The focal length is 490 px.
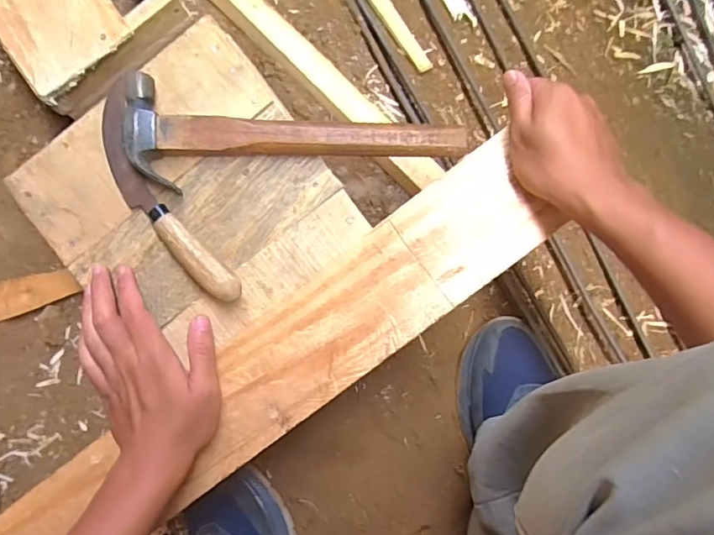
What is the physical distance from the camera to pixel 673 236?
322 millimetres

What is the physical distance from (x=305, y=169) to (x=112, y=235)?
176mm

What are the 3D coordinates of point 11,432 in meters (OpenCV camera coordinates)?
(-0.413, 0.199, 0.575)

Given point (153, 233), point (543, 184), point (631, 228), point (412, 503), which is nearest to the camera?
point (631, 228)

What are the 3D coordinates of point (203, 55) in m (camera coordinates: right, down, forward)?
(-0.128, -0.176, 0.424)

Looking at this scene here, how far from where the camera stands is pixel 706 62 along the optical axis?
24.90 inches

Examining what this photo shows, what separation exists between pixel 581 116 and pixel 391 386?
0.309 meters

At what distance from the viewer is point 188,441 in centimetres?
38.7

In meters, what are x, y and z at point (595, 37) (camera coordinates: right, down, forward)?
(0.296, -0.284, 0.627)

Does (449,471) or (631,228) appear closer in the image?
(631,228)

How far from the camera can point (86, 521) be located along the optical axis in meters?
0.344

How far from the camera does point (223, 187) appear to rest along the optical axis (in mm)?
428

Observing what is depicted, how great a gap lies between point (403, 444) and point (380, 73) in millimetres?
416

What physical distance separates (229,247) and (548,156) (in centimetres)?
27.1

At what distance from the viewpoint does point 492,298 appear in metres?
0.566

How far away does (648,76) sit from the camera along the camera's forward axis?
2.035 feet

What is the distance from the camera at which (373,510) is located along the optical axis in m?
0.505

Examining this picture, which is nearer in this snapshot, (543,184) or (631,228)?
(631,228)

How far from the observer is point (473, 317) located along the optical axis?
55.3cm

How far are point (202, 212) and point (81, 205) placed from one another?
0.345 ft

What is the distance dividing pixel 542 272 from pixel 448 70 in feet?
0.875

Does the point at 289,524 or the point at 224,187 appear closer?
the point at 224,187

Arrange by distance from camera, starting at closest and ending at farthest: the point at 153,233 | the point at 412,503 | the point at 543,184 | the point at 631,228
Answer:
the point at 631,228
the point at 543,184
the point at 153,233
the point at 412,503
